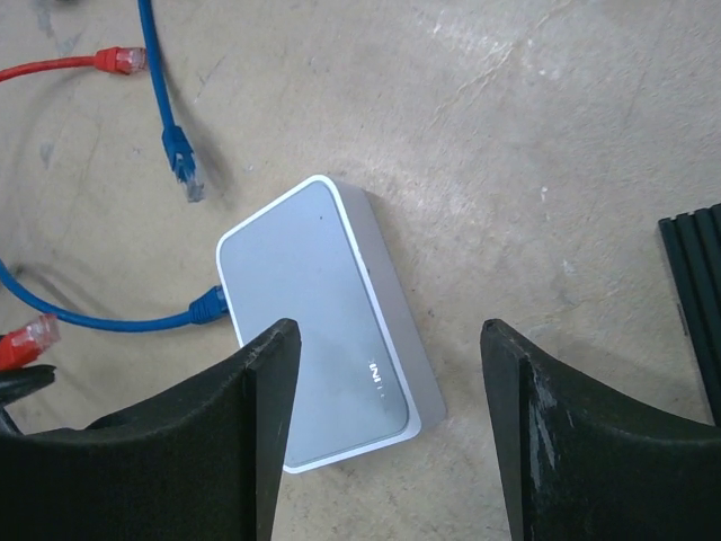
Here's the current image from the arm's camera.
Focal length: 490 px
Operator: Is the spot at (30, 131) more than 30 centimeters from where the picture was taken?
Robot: yes
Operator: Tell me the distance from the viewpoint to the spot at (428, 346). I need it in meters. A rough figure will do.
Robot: 0.19 meters
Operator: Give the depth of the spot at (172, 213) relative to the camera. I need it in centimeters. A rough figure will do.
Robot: 27 centimeters
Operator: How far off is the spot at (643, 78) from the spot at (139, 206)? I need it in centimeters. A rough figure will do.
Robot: 26 centimeters
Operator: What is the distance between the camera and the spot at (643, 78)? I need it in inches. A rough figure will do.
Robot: 6 inches
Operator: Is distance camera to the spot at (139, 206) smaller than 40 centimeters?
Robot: yes
